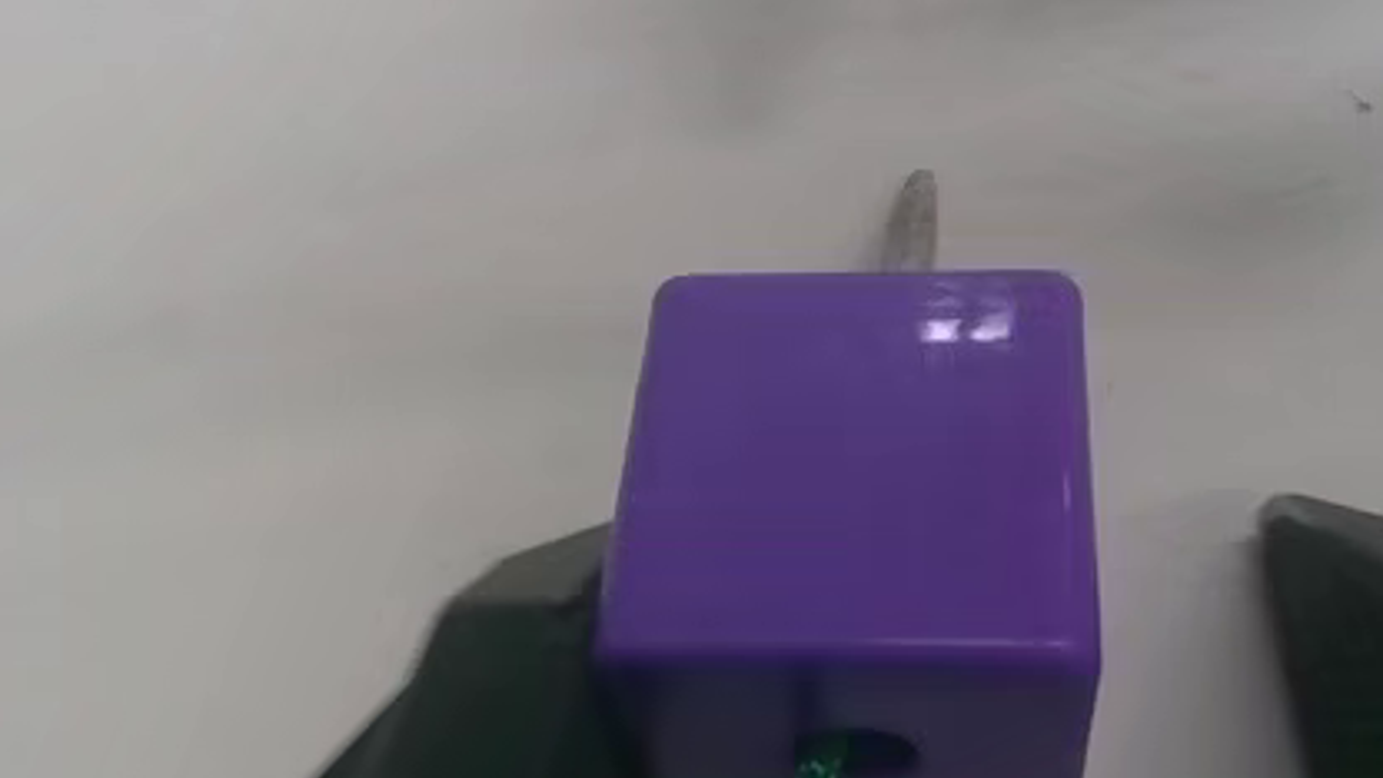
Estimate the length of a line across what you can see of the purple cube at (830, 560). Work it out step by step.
Real size ~ 2.8 cm
Edge pixels: (606, 560), (1095, 560)
Apparent size = 1095 - 606 = 489 px
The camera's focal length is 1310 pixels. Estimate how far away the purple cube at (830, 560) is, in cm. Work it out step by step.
Distance = focal length * real size / apparent size = 1310 * 2.8 / 489 = 7.5 cm
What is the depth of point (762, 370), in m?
0.09
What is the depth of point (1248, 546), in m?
0.10
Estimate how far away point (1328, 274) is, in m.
0.11
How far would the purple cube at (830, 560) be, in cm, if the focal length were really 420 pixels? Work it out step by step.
Distance = focal length * real size / apparent size = 420 * 2.8 / 489 = 2.4 cm
